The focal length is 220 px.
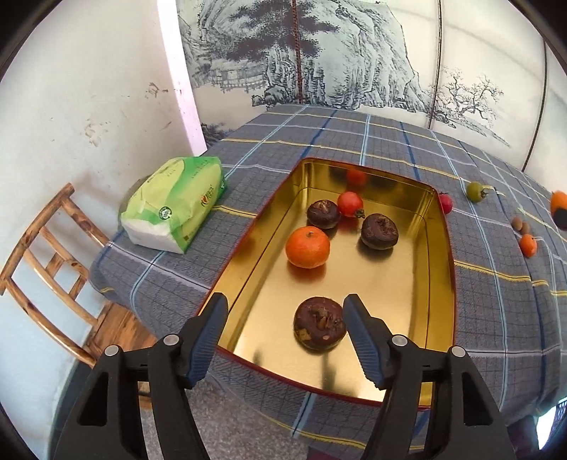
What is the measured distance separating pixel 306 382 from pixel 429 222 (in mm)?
222

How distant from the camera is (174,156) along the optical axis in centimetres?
89.6

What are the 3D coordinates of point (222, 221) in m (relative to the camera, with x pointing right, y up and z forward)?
(-0.077, 0.023, 0.263)

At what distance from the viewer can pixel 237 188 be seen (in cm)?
30.5

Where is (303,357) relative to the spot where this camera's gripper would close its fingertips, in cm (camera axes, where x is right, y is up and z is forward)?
(1.6, -6.0, 2.5)

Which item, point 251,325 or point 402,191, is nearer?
point 251,325

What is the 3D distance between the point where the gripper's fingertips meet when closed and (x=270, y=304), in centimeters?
6.3

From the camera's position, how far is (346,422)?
0.411 ft

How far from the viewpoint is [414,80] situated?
490 millimetres

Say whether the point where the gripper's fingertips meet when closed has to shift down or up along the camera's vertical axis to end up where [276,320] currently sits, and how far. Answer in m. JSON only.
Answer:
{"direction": "down", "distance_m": 0.035}

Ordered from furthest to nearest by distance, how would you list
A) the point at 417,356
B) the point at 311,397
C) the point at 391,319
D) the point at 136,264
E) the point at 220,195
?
the point at 220,195 → the point at 136,264 → the point at 391,319 → the point at 311,397 → the point at 417,356

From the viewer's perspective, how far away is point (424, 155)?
378 millimetres

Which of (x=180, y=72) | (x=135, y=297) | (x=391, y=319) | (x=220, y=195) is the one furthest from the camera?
(x=180, y=72)

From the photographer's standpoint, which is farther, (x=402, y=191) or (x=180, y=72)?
(x=180, y=72)

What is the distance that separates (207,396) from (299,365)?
0.71 meters

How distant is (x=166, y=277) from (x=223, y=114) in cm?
85.7

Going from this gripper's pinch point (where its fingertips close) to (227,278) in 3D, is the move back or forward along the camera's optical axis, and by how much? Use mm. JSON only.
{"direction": "forward", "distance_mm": 32}

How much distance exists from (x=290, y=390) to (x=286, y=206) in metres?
0.19

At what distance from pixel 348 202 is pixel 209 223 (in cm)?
16.8

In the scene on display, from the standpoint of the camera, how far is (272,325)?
0.18 m

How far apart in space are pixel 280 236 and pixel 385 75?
713mm

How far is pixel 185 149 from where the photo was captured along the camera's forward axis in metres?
0.95

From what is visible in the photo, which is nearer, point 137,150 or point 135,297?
point 135,297

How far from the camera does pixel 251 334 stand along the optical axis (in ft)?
0.56

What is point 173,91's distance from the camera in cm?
72.9

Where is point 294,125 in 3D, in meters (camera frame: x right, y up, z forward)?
(0.024, 0.280, 0.483)

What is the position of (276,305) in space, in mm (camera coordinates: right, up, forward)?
(-7, -59, 187)
